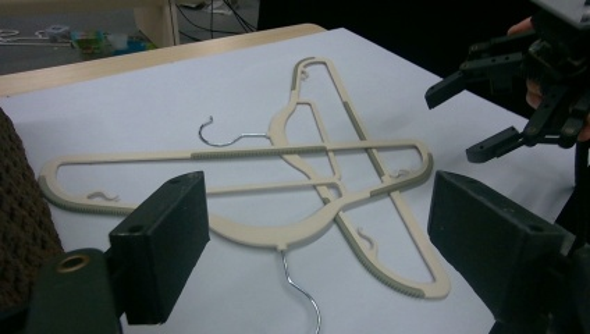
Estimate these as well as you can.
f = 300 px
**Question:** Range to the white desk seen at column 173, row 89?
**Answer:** 40.7 centimeters

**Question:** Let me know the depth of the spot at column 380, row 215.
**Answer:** 30.1 centimeters

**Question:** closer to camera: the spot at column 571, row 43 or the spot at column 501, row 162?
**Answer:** the spot at column 571, row 43

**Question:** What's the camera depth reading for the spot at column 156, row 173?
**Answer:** 29.9 centimeters

